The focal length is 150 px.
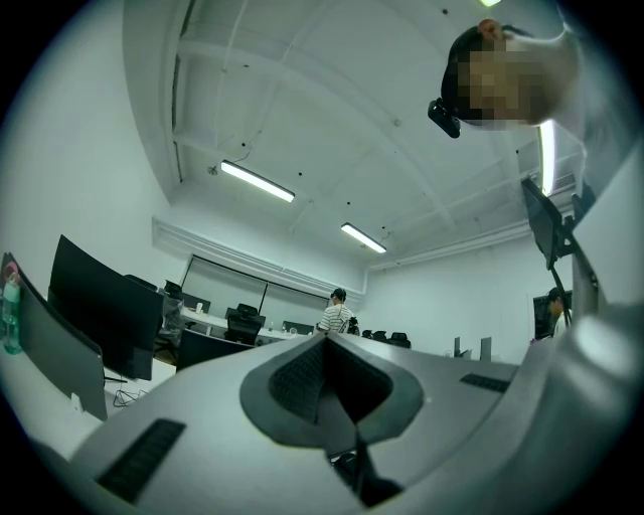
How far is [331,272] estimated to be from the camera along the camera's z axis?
401.1 centimetres

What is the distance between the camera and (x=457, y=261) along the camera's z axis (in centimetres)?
265.0

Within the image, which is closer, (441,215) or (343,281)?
(441,215)

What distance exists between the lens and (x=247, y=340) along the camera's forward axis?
6.432 ft

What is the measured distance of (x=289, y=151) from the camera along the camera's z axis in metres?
2.114

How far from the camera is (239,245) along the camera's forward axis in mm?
3071

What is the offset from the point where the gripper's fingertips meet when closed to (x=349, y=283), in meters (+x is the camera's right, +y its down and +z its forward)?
(0.757, 0.662, 4.114)

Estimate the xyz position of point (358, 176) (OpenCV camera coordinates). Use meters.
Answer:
(0.613, -1.387, 2.365)

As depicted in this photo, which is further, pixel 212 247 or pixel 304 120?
pixel 212 247

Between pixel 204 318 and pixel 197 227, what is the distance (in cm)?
188.6

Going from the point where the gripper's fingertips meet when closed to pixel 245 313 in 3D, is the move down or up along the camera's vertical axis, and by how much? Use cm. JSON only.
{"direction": "down", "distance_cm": 73.6}

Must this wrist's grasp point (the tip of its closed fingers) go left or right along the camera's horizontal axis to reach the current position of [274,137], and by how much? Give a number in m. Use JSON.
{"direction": "left", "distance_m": 0.748}

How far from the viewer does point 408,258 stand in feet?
10.995

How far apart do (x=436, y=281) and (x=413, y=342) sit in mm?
1467

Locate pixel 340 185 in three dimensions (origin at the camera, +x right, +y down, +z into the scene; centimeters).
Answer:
(32.7, -132.0, 259.7)

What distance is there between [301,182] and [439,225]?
3119 mm

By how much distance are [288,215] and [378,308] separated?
3.369 meters

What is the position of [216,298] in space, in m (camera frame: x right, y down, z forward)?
(-2.311, 0.883, 2.876)

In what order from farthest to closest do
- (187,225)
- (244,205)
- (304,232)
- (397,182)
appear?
(304,232) → (244,205) → (187,225) → (397,182)

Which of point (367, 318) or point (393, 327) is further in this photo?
point (367, 318)

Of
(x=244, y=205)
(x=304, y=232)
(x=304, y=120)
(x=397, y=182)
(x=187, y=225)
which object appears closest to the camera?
(x=304, y=120)

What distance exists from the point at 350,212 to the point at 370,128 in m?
1.798

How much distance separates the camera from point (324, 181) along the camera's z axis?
8.437 ft

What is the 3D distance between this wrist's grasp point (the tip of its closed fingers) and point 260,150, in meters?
2.926

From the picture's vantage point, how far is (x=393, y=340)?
2.969m

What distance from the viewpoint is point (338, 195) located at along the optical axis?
2.815m

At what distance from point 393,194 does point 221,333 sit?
426.1 cm
